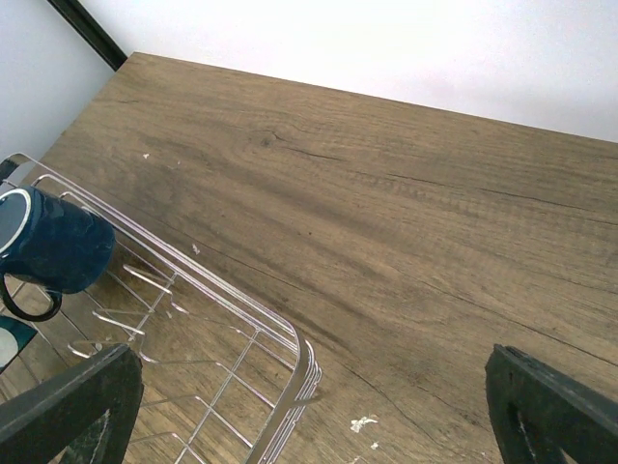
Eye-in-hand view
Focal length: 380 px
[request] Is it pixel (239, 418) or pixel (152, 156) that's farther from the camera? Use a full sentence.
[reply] Out of pixel (239, 418) and pixel (152, 156), the one further from the camera is pixel (152, 156).
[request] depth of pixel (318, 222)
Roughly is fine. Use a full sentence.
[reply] Measured from the camera, pixel (318, 222) is 36cm away.
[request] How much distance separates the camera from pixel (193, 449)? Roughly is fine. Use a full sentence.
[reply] The z-distance from the camera to pixel (193, 449) is 30cm.
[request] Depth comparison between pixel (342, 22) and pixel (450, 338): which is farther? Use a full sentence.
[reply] Measured from the camera, the farther of pixel (342, 22) and pixel (450, 338) is pixel (342, 22).
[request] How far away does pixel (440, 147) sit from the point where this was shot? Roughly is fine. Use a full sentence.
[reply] The distance between the lens and pixel (440, 147) is 35cm.
